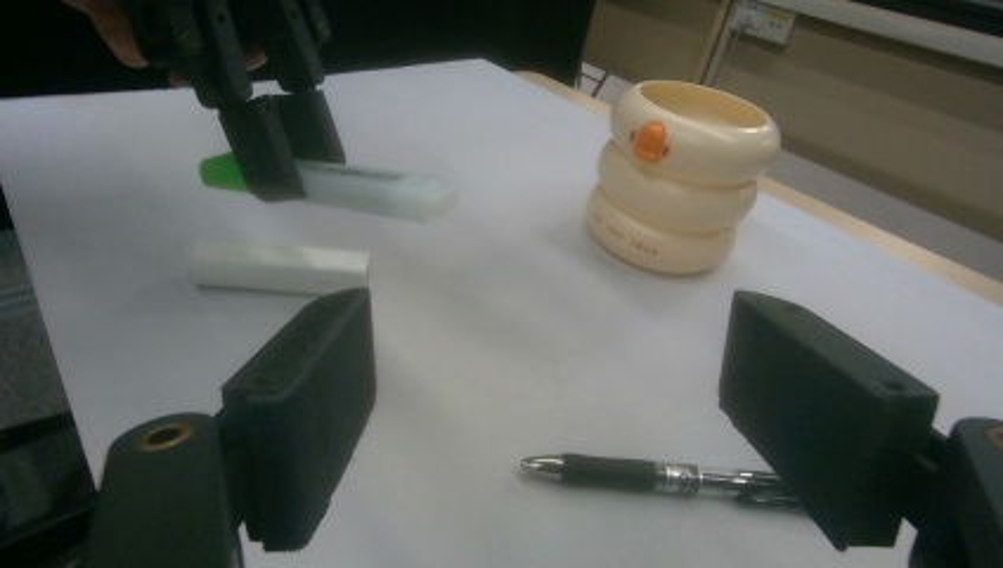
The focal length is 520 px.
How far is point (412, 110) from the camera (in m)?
0.501
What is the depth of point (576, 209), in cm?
39.4
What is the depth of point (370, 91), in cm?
52.5
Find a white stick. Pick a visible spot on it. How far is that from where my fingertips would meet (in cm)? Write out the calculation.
Where the fingertips would meet: at (541, 314), depth ~ 11.2 cm
White stick: at (280, 266), depth ~ 26.3 cm
Ahead = object depth - fingertip depth = 26.3 - 11.2 = 15.1 cm
Right of the fingertips ~ -12.2 cm
Down from the fingertips ~ -1.6 cm
Straight-line distance = sqrt(ahead**2 + right**2 + down**2) = sqrt(15.1**2 + (-12.2)**2 + (-1.6)**2) = 19.5 cm
